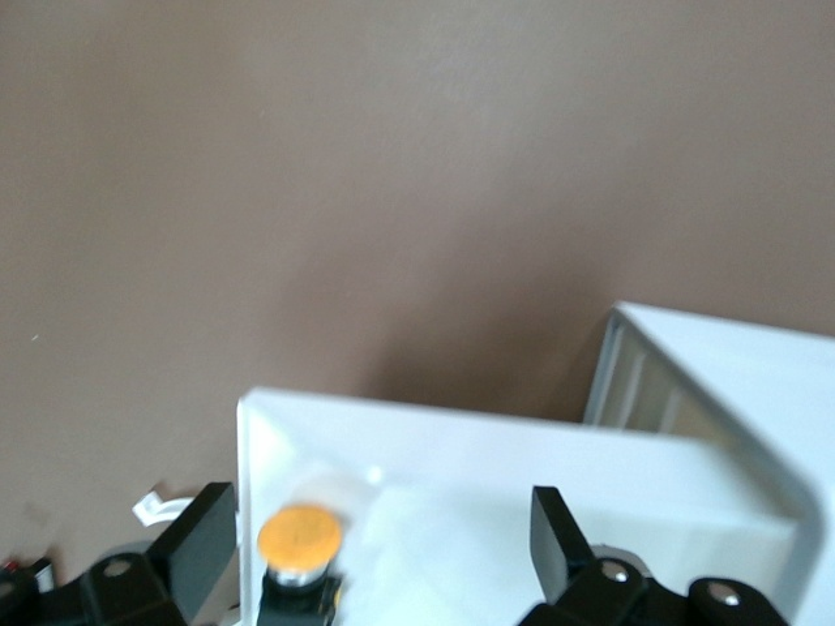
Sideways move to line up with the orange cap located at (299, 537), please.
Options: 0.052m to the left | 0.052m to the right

0.052m to the left

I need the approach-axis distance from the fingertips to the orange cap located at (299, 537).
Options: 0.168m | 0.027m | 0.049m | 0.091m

0.091m

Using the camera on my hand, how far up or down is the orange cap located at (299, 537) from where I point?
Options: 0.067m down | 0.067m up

0.067m down

